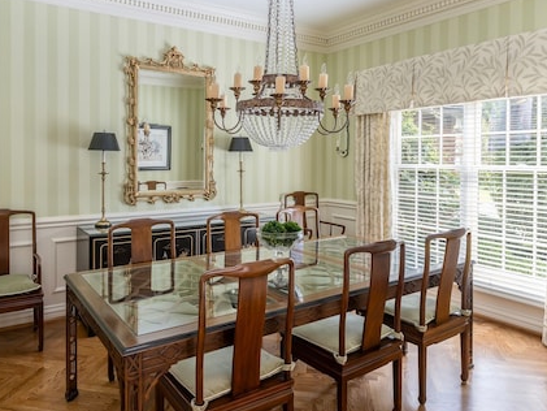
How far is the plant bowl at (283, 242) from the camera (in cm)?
246.2
